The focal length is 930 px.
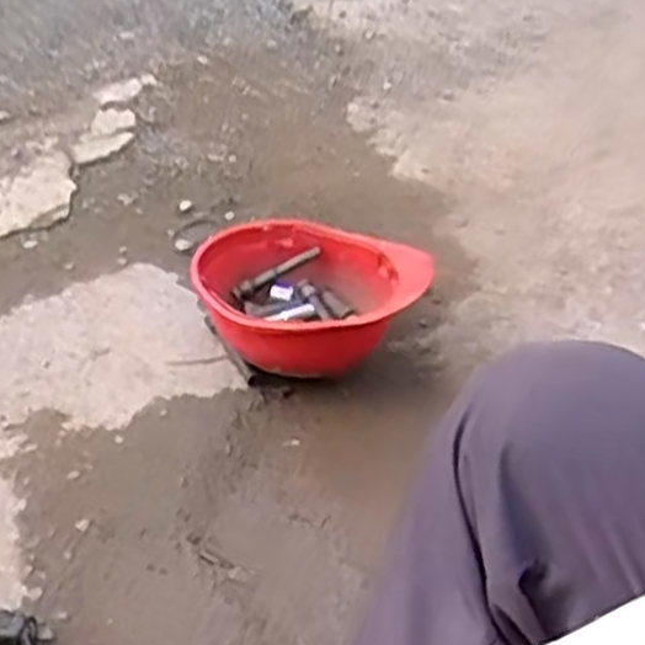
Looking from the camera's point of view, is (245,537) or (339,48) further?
(339,48)

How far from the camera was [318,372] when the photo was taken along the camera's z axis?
1082 millimetres

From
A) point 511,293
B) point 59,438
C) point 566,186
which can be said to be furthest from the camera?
point 566,186

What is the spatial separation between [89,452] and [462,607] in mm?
658

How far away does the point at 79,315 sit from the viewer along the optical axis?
120.8 cm

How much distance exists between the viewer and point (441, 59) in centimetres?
162.2

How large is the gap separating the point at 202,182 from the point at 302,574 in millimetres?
692

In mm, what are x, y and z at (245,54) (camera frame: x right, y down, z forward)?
(-136, -468, 1668)

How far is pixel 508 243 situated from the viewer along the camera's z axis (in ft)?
4.18

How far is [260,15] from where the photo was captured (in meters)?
1.76

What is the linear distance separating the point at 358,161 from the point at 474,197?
0.19 m

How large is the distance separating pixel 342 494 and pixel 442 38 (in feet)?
3.15

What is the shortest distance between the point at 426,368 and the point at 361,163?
415 mm

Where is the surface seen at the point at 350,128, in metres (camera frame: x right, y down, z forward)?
(0.043, -0.308, 1.518)

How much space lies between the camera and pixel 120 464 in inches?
40.28

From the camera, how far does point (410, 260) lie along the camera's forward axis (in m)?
1.07

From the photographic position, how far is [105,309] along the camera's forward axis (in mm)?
1215

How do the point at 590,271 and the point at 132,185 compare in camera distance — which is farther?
the point at 132,185

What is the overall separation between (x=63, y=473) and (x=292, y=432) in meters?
0.26

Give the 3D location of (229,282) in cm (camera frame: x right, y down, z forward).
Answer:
(-11.8, -5.0, 117.5)

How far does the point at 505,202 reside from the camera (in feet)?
4.38

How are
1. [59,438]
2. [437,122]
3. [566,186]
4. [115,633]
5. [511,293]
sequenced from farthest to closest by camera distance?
1. [437,122]
2. [566,186]
3. [511,293]
4. [59,438]
5. [115,633]

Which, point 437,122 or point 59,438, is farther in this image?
point 437,122
